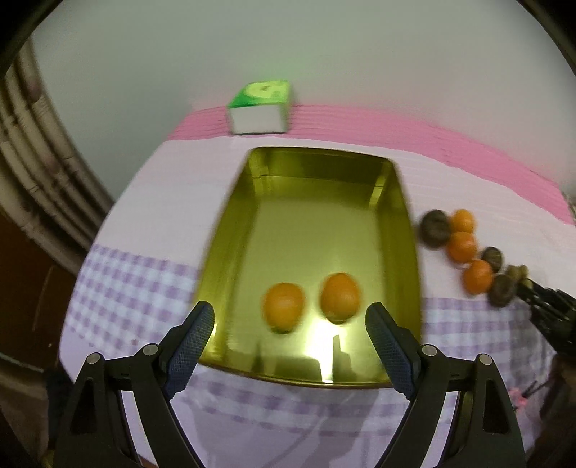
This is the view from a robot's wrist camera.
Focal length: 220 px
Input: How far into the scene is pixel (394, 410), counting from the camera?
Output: I'd say 13.6 cm.
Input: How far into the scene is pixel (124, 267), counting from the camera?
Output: I'd say 22.0 cm.
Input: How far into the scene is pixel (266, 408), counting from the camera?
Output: I'd say 14.8 cm.
